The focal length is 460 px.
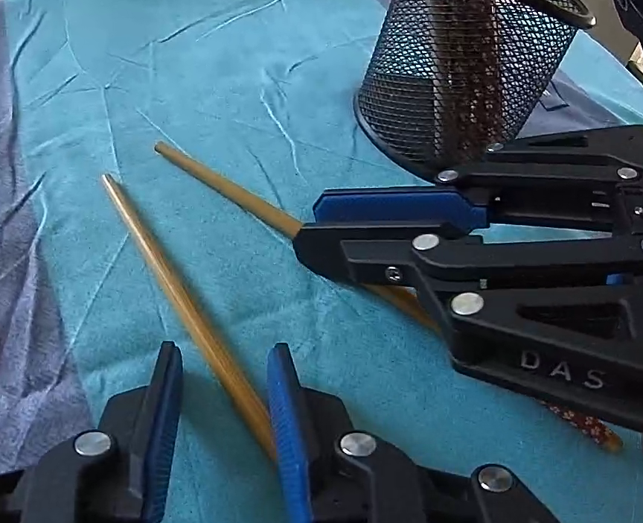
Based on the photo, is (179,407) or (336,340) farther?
(336,340)

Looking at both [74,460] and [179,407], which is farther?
[179,407]

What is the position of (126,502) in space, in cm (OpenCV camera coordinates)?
(-3.1, 4.2, 6.5)

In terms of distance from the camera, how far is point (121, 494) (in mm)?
66

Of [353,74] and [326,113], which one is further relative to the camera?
[353,74]

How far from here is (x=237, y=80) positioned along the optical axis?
0.667 feet

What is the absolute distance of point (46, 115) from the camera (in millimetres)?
158

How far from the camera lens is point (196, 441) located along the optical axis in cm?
11.2

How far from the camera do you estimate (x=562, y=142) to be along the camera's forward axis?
0.486 ft

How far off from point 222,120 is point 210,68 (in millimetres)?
40

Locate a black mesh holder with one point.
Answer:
(463,60)

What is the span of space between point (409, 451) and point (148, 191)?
0.123 metres

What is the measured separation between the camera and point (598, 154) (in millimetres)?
128

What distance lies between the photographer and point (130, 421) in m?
0.086

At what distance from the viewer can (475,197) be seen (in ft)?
0.455

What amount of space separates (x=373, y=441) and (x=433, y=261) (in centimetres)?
4.8

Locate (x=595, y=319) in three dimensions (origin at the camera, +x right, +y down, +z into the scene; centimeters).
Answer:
(6.1, 1.3, 8.7)

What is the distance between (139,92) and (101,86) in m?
0.018
